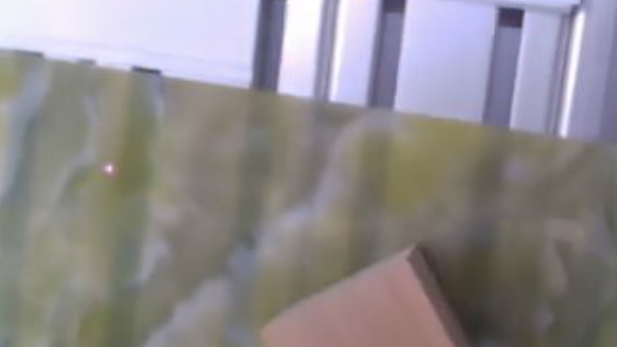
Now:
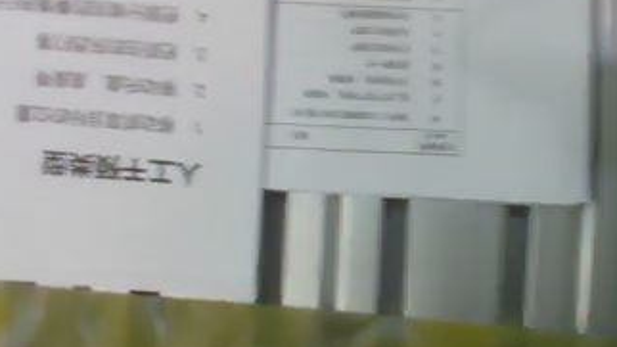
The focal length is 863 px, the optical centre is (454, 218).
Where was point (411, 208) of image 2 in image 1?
[408, 5]
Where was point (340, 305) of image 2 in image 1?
[332, 96]
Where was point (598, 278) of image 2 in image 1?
[583, 84]
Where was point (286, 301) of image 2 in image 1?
[281, 88]
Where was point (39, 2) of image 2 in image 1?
out of view
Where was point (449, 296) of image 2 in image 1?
[438, 92]
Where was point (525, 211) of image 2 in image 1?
[519, 15]
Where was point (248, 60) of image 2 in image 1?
out of view
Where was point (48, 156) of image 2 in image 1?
out of view
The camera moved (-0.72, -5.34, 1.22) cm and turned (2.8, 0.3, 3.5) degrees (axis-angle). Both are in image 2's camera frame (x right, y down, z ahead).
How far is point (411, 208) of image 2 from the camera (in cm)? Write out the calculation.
Same point in image 1: (408, 5)
Lens distortion: small
With the camera's turn undone = (408, 5) rotated by (-2.8, -0.3, -3.5) degrees = (392, 52)
Parallax in y = 52 - 208 = -156 px
Pixels from centre = 52 - 218 = -166 px
Depth = (focal length * move down - pixels from centre * move ahead) / parallax = (863 * (-5.34) - (-166) * 1.22) / (-156) = (-4608.42 - (-202.52)) / (-156) = -4405.9 / (-156) = 28.2 cm
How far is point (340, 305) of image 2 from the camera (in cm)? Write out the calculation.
Same point in image 1: (332, 96)
Lens distortion: small
With the camera's turn undone = (332, 96) rotated by (-2.8, -0.3, -3.5) degrees = (322, 146)
Parallax in y = 146 - 305 = -159 px
Pixels from centre = 146 - 218 = -72 px
Depth = (focal length * move down - pixels from centre * move ahead) / parallax = (863 * (-5.34) - (-72) * 1.22) / (-159) = (-4608.42 - (-87.84)) / (-159) = -4520.58 / (-159) = 28.4 cm
